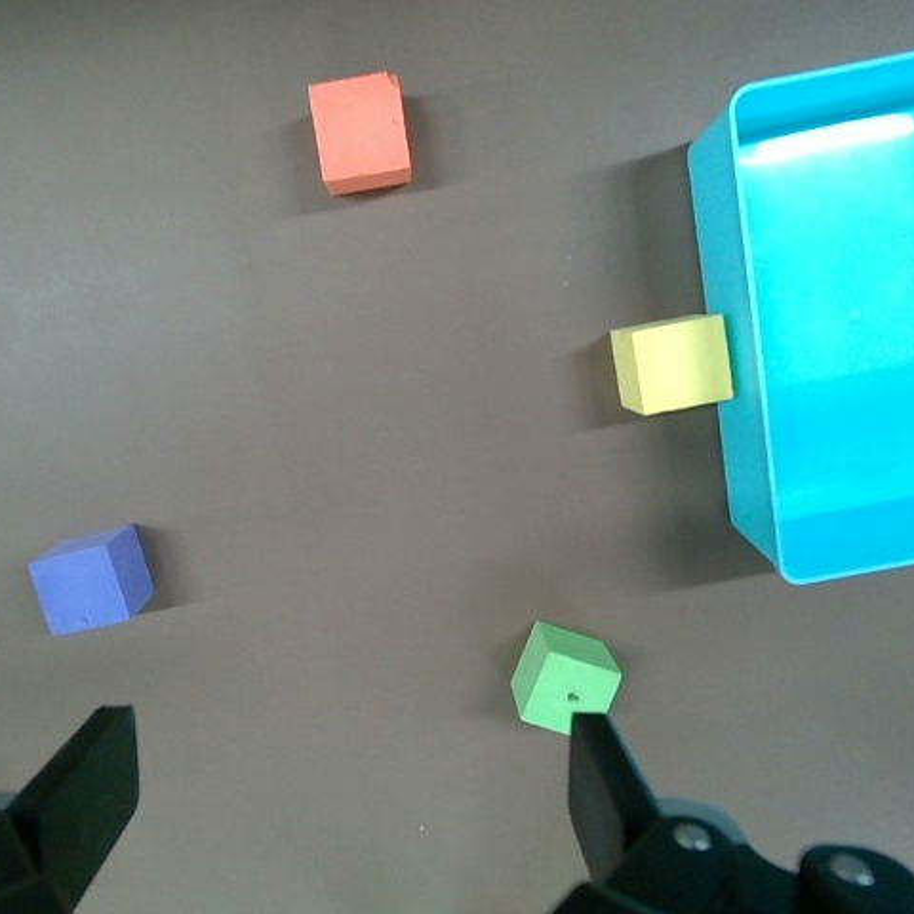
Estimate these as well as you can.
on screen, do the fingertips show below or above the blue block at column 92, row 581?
below
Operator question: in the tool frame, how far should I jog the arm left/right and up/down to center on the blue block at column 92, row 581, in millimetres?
left 217; down 73
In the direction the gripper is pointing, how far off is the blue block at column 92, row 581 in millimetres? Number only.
370
